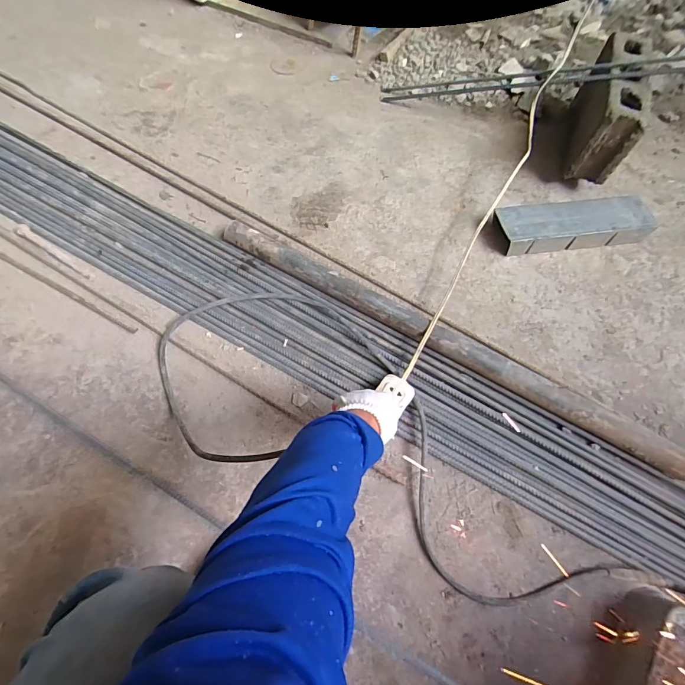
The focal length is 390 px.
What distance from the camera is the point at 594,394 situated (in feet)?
2.387

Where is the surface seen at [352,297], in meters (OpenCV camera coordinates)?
(0.019, -0.086, 0.758)

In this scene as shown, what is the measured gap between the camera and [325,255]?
33.40 inches

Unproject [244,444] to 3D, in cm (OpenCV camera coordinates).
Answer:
(-16.5, 17.2, 66.0)

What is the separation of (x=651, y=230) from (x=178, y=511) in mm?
1102

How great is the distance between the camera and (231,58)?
1.185 m

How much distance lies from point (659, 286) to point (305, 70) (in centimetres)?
110.2

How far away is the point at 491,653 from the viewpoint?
0.538 meters

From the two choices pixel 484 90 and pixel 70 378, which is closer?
pixel 70 378

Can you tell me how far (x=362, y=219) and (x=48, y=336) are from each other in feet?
2.215

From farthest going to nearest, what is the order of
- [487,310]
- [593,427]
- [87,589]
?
1. [487,310]
2. [593,427]
3. [87,589]

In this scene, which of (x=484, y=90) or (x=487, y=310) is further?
(x=484, y=90)

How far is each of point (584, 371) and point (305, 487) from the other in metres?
0.682

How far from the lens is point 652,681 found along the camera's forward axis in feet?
1.561

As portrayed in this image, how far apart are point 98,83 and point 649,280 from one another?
4.938 ft

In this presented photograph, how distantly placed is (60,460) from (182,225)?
515 mm

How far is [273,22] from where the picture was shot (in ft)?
4.161

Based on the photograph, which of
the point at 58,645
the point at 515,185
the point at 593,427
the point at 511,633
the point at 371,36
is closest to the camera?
the point at 58,645

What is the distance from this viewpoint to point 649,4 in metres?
1.370

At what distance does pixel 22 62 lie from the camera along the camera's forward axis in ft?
3.729

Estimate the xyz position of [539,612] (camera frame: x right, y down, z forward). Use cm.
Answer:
(28.2, 38.6, 56.2)

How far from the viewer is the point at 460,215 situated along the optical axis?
925 mm

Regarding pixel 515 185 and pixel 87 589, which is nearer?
pixel 87 589
